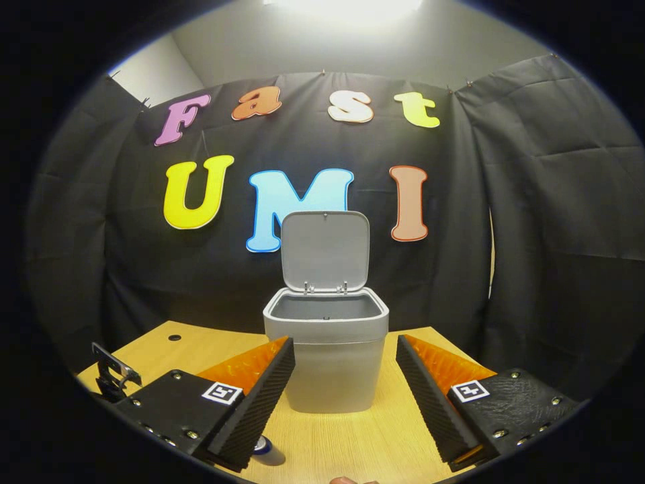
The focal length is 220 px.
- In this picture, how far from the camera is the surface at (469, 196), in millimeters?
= 651
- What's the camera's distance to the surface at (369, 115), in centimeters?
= 70.2
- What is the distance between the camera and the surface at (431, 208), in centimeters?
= 69.3
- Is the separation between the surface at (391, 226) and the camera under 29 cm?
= No
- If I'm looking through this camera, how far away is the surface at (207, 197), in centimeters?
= 65.7
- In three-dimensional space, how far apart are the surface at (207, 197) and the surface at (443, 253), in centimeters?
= 89.2
